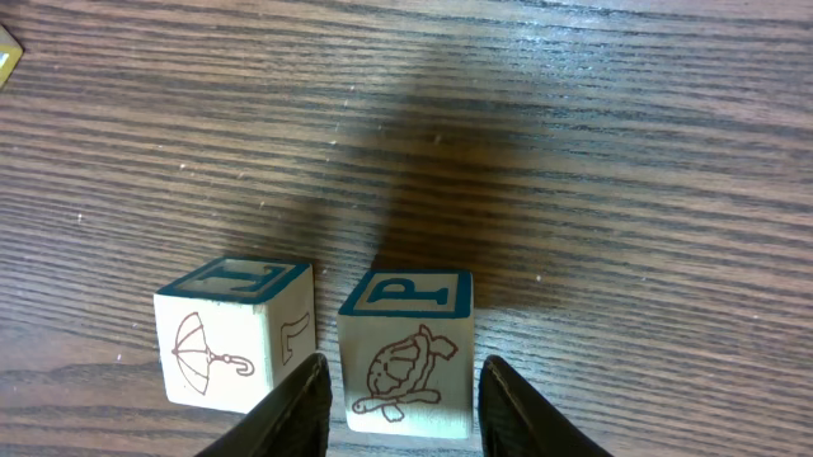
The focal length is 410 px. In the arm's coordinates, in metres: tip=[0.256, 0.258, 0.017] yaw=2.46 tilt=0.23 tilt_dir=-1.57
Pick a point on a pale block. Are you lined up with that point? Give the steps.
Pale block: at (235, 317)
Spot straight below the gripper: (402, 378)
Error right in the image ≈ -0.039 m
Error up in the image ≈ 0.013 m
Image right, in the arm's axes = (cos(yaw), sin(yaw)) = (cos(2.46), sin(2.46)) = (-0.777, 0.630)
Image up, in the arm's axes = (-sin(yaw), cos(yaw)) = (-0.630, -0.777)
Move = error right × image right + error up × image up = -0.039 × (-0.777, 0.630) + 0.013 × (-0.630, -0.777) = (0.022, -0.035) m
Goal = tip + move = (0.256, 0.258) + (0.022, -0.035) = (0.278, 0.223) m
Distance to move = √(0.022² + (-0.035)²) = 0.041 m
Lined up (within 0.02 m)? 0.041 ≥ 0.02, so no
